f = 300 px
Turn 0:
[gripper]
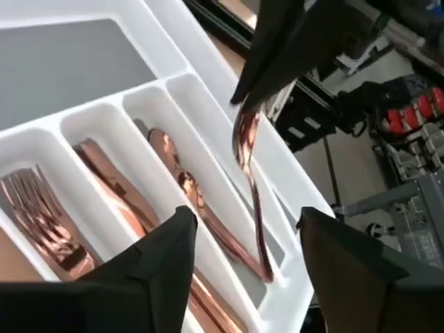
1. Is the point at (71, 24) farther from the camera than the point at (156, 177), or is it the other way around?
the point at (71, 24)
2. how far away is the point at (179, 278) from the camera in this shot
3.1 inches
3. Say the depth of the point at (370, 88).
23.9 inches
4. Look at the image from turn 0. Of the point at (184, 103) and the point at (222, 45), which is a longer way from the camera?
the point at (222, 45)
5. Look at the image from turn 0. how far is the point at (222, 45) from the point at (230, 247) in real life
13.5 inches
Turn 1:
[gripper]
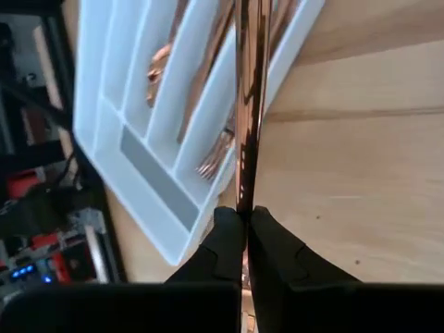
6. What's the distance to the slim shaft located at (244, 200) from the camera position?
3.8 inches
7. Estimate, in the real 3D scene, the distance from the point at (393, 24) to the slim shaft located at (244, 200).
7.4 inches
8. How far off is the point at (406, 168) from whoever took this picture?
8.7 inches
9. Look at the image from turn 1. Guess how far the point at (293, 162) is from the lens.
11.4 inches
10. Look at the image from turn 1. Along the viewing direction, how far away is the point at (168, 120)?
14.4 inches
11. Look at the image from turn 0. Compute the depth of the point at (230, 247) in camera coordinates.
12.2 inches
